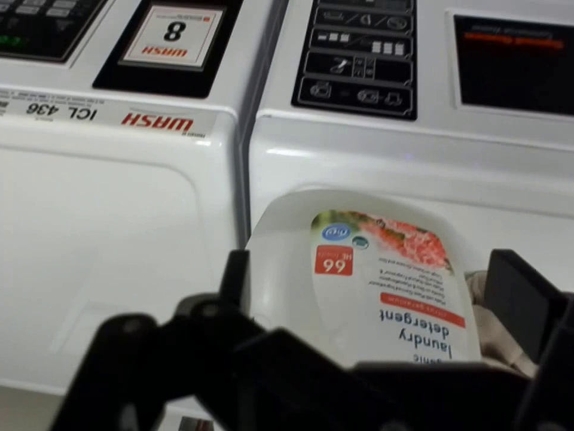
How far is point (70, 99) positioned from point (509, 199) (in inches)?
14.99

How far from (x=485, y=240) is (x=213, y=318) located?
342 millimetres

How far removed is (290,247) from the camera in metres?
0.33

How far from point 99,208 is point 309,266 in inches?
9.58

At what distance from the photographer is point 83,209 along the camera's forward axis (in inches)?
17.54

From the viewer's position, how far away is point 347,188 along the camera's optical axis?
372mm

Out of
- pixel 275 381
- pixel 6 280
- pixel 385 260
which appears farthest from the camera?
pixel 6 280

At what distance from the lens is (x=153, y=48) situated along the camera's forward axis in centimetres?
42.4

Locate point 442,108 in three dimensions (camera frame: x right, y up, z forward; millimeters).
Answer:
(134, 92, 378)

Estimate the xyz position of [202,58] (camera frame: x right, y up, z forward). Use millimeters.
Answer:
(-79, 148, 414)

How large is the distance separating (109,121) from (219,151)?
9.7cm

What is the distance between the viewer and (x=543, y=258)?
395 mm

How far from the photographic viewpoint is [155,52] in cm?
42.0

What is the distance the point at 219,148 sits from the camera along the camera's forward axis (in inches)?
14.33

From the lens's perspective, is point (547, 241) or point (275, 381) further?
point (547, 241)

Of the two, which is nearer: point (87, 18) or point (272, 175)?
point (272, 175)

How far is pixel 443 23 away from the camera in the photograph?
0.45 m

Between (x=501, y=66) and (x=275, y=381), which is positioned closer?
(x=275, y=381)

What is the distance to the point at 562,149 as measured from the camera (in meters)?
0.35

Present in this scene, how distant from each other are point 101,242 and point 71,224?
0.121 ft

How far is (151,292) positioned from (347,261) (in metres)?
0.32

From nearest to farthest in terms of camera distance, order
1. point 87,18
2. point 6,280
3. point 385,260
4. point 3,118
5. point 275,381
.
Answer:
point 275,381, point 385,260, point 3,118, point 87,18, point 6,280

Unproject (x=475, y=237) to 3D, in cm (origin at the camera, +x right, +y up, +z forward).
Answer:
(16.7, -2.0, 39.1)
